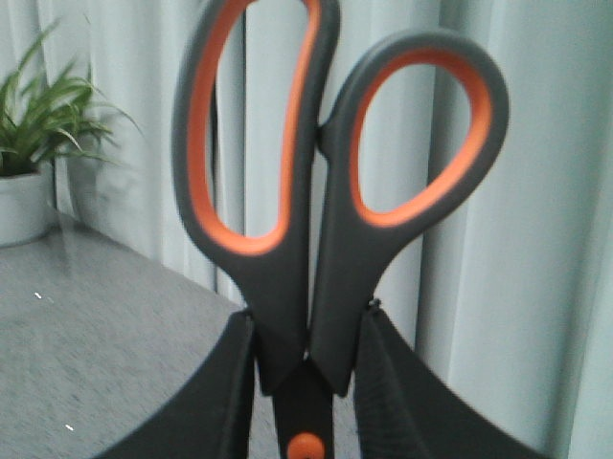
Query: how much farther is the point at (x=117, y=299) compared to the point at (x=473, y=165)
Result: Roughly 57.8 cm.
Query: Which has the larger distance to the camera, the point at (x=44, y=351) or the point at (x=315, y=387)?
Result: The point at (x=44, y=351).
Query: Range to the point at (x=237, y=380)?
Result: Roughly 8.2 cm.
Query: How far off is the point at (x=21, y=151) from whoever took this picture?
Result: Roughly 88.3 cm.
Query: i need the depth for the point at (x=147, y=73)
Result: Roughly 76.0 cm.
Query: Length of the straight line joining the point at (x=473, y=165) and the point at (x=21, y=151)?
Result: Roughly 96.4 cm.
